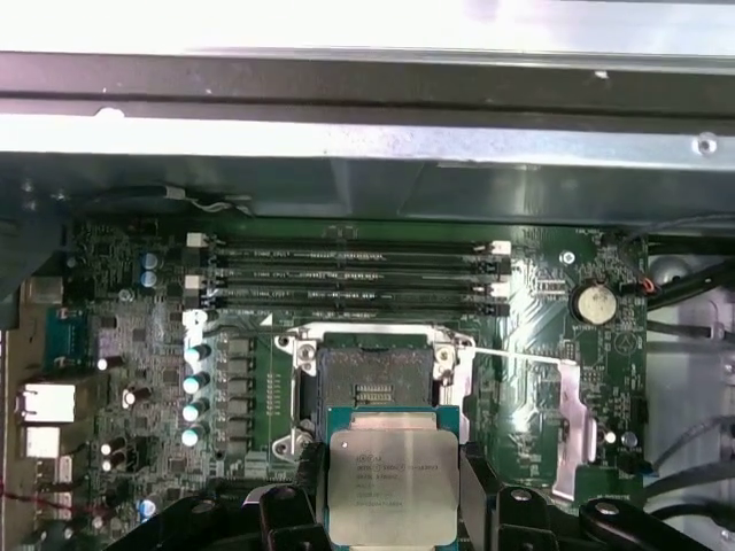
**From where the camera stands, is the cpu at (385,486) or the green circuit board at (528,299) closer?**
cpu

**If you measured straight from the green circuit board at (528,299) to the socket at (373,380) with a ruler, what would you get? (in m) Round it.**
0.09

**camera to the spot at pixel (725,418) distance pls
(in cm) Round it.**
25

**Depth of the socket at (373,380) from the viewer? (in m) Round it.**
0.23

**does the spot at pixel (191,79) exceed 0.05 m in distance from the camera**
yep

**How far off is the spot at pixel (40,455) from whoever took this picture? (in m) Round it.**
0.21

